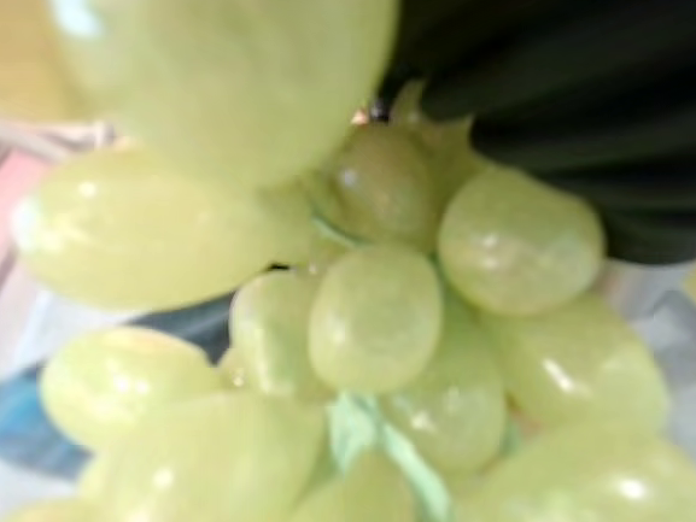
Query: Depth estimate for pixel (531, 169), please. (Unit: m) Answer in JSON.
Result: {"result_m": 0.065}
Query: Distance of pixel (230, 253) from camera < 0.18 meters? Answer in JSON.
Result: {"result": true}
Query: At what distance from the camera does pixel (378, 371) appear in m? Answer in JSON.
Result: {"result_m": 0.080}
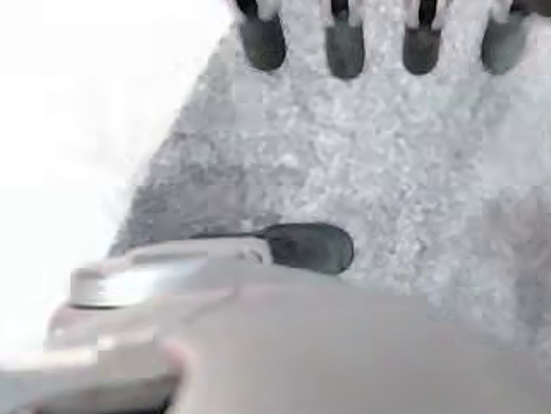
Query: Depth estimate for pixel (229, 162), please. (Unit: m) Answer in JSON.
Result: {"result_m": 0.672}
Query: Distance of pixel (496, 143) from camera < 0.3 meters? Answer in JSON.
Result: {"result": false}
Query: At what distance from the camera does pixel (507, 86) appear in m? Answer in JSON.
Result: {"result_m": 0.667}
